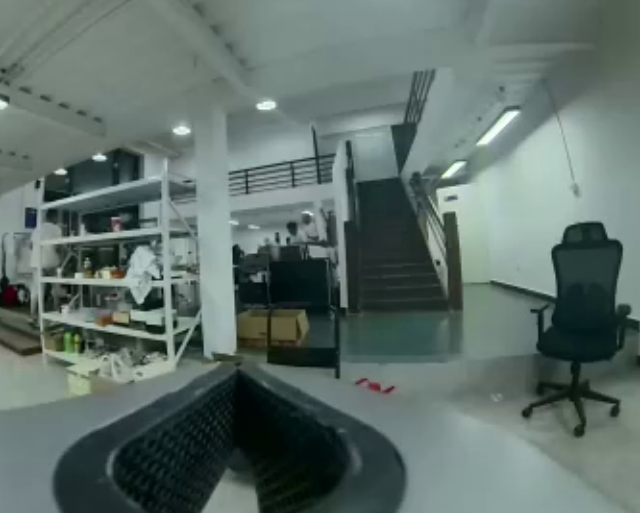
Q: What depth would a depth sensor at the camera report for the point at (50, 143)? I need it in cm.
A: about 267 cm
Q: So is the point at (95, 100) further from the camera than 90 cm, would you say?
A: yes
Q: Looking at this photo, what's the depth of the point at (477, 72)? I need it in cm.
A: about 237 cm
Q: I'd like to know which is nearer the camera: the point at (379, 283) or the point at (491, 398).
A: the point at (491, 398)
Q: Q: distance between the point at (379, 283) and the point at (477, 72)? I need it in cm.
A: about 316 cm
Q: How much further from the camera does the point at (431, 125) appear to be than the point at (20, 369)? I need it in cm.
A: about 204 cm
